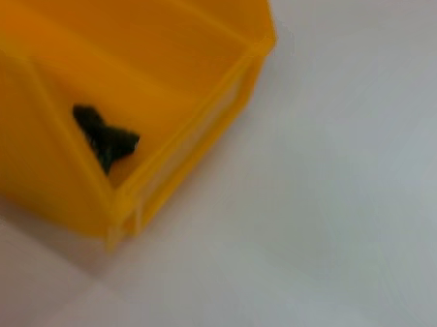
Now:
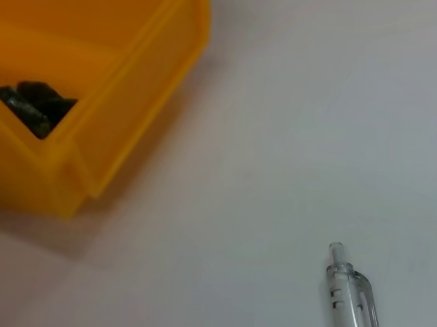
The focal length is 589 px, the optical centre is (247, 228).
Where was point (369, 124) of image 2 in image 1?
[366, 206]
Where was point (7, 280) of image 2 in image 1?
[31, 285]
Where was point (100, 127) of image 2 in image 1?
[158, 179]
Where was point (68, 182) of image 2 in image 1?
[123, 225]
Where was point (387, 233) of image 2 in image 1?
[366, 312]
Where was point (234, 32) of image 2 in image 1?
[263, 83]
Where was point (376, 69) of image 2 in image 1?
[379, 154]
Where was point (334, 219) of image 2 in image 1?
[325, 289]
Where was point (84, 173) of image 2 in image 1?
[137, 218]
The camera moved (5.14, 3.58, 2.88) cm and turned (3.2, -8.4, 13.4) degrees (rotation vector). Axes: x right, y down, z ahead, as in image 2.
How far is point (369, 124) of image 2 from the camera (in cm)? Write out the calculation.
In image 1: (366, 206)
Lens distortion: small
Corrected for the turn = (366, 206) rotated by (-3.2, 8.4, -13.4) degrees = (453, 200)
Shift in x = 453 - 369 = 84 px
Pixels from centre = 453 - 247 = 206 px
Depth = (focal length * move right - pixels from centre * move ahead) / shift = (589 * 5.14 - 206 * 2.88) / 84 = (3027.46 - 593.28) / 84 = 2434.18 / 84 = 29.0 cm
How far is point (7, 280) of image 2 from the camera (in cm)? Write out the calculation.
In image 1: (31, 285)
Lens distortion: small
Corrected for the turn = (31, 285) rotated by (-3.2, 8.4, -13.4) degrees = (144, 353)
Shift in x = 144 - 7 = 137 px
Pixels from centre = 144 - 247 = -103 px
Depth = (focal length * move right - pixels from centre * move ahead) / shift = (589 * 5.14 - (-103) * 2.88) / 137 = (3027.46 - (-296.64)) / 137 = 3324.1 / 137 = 24.3 cm
